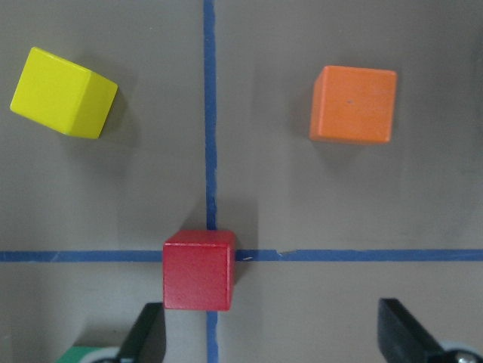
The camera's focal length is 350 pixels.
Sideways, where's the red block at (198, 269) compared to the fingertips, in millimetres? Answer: 44 mm to the left.
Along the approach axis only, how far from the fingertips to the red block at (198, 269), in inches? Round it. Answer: About 3 in.
